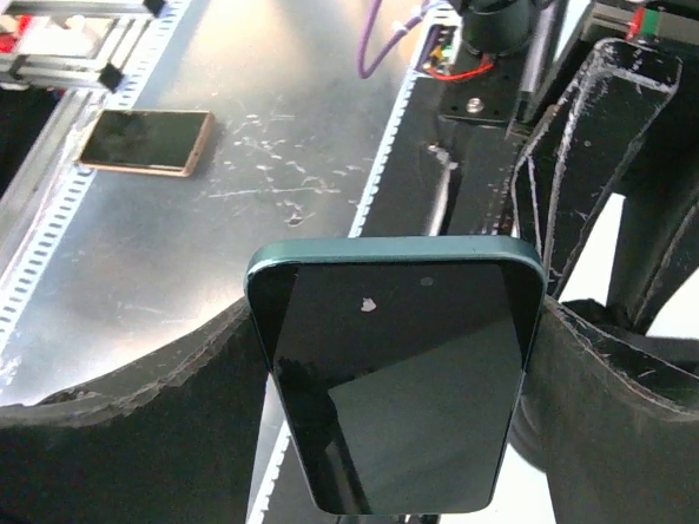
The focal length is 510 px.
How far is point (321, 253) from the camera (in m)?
0.112
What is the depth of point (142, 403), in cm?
7.2
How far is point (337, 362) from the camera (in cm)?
13.2
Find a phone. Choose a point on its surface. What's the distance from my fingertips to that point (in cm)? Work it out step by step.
Where the fingertips would meet: pixel (399, 302), depth ≈ 14.9 cm
Phone: pixel (395, 316), depth ≈ 12.2 cm
Forward = object depth - fingertip depth = 12.2 - 14.9 = -2.7 cm
Right of the fingertips ≈ -0.1 cm
Down from the fingertips ≈ 0.0 cm
Distance = √(forward² + right² + down²) = √((-2.7)² + (-0.1)² + 0.0²) = 2.7 cm
